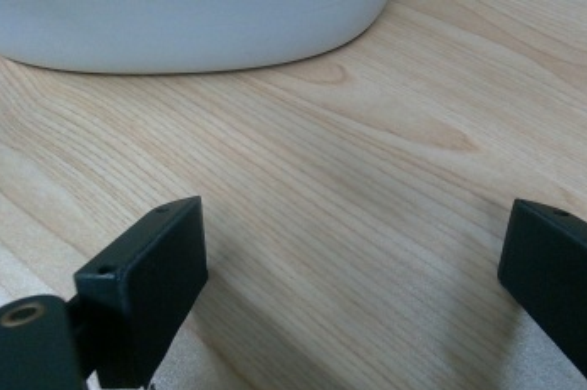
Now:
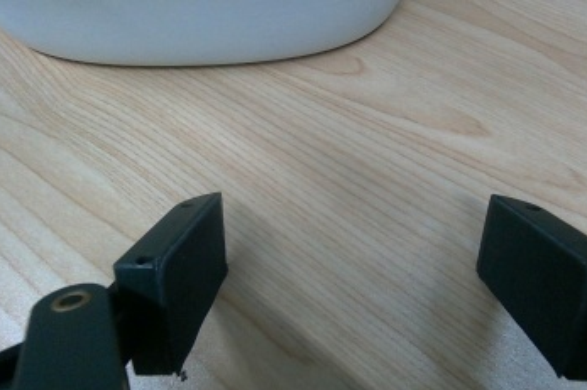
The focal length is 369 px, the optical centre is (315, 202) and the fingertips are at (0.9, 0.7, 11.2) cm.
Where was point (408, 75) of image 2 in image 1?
[393, 84]
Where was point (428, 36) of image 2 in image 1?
[415, 41]
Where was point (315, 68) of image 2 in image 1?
[295, 76]
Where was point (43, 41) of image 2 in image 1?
[5, 46]
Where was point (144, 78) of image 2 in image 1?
[116, 86]
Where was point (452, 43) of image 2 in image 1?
[440, 49]
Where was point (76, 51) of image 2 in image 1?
[43, 57]
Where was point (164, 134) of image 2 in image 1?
[134, 147]
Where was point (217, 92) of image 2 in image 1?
[191, 101]
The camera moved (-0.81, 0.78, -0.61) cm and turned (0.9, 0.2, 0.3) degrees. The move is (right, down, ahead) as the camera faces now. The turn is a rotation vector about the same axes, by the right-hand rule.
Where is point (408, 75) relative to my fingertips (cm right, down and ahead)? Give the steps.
Same point in image 1: (393, 84)
Lens distortion: small
Corrected for the turn = (393, 84) rotated by (-0.9, -0.2, -0.3) degrees = (391, 90)
Parallax in x = 391 - 408 = -17 px
Pixels from centre = 391 - 315 = 76 px
Depth = (focal length * move right - pixels from centre * move ahead) / parallax = (369 * (-0.81) - 76 * (-0.61)) / (-17) = (-298.89 - (-46.36)) / (-17) = -252.53 / (-17) = 14.9 cm
Right of the camera = (x - centre x) * depth / focal length = (408 - 315) * 14.9 / 369 = 3.8 cm
Down from the camera = (y - centre y) * depth / focal length = (75 - 202) * 14.9 / 369 = -5.1 cm
Offset = (right, down, depth) - fingertips = (3.8, -5.1, 14.9) - (0.9, 0.7, 11.2) = (2.9, -5.8, 3.7) cm
Between the fingers? no
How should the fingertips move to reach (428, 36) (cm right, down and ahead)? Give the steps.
Same point in image 1: (415, 41)
Lens distortion: small
Corrected for the turn = (415, 41) rotated by (-0.9, -0.2, -0.3) degrees = (412, 47)
Parallax in x = 412 - 428 = -16 px
Pixels from centre = 412 - 315 = 97 px
Depth = (focal length * move right - pixels from centre * move ahead) / parallax = (369 * (-0.81) - 97 * (-0.61)) / (-16) = (-298.89 - (-59.17)) / (-16) = -239.72 / (-16) = 15.0 cm
Right of the camera = (x - centre x) * depth / focal length = (428 - 315) * 15.0 / 369 = 4.6 cm
Down from the camera = (y - centre y) * depth / focal length = (36 - 202) * 15.0 / 369 = -6.7 cm
Offset = (right, down, depth) - fingertips = (4.6, -6.7, 15.0) - (0.9, 0.7, 11.2) = (3.7, -7.4, 3.8) cm
Between the fingers? no
